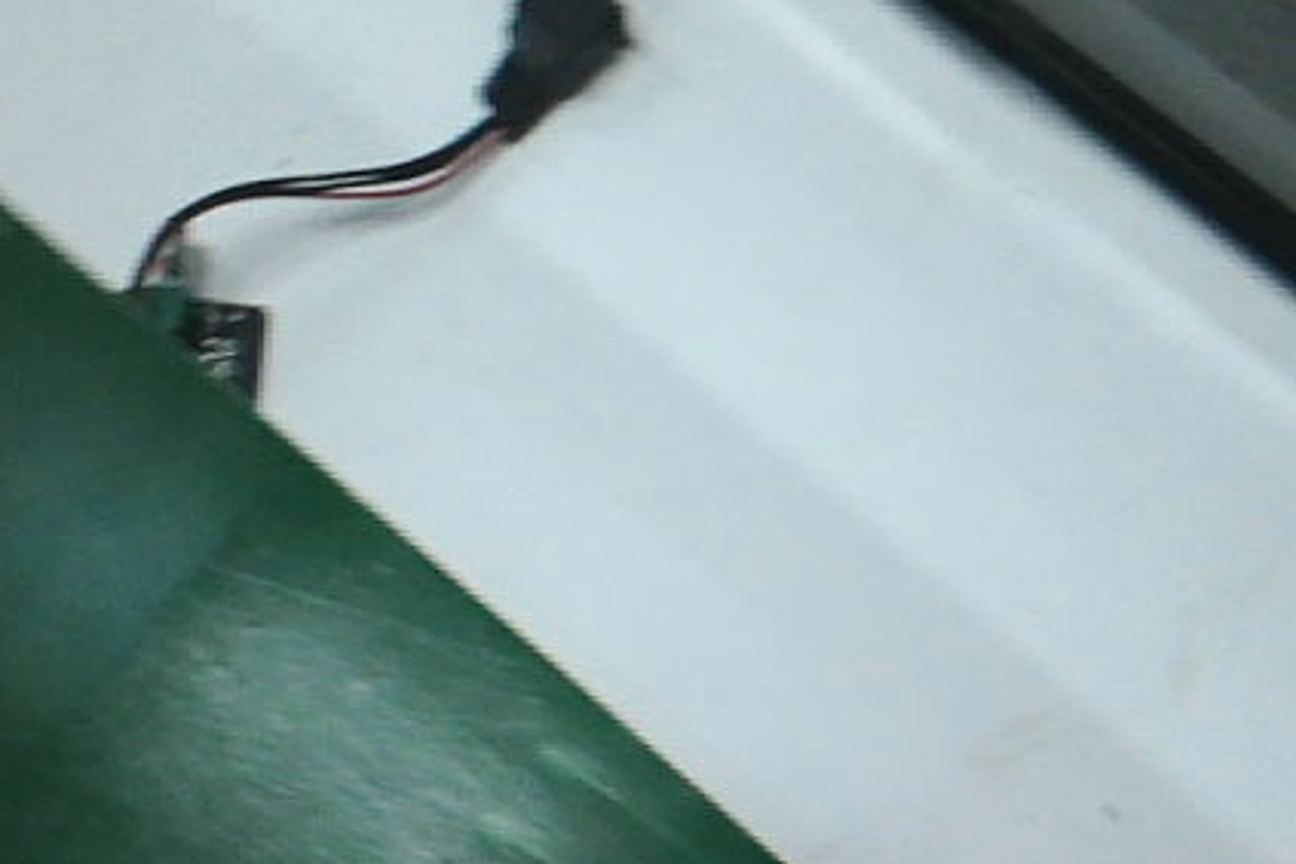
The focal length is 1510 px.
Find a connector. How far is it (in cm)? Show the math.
Pixel: (571, 26)
Endpoints: (515, 12), (583, 87)
Size in the image = √((583 - 515)² + (87 - 12)²) = 101 px
True size ≈ 2.1 cm
Depth = focal length × true size / size in the image = 1510 × 2.1 / 101 = 31.4 cm
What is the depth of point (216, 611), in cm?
25.4
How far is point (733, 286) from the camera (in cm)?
33.4
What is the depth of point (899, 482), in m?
0.33
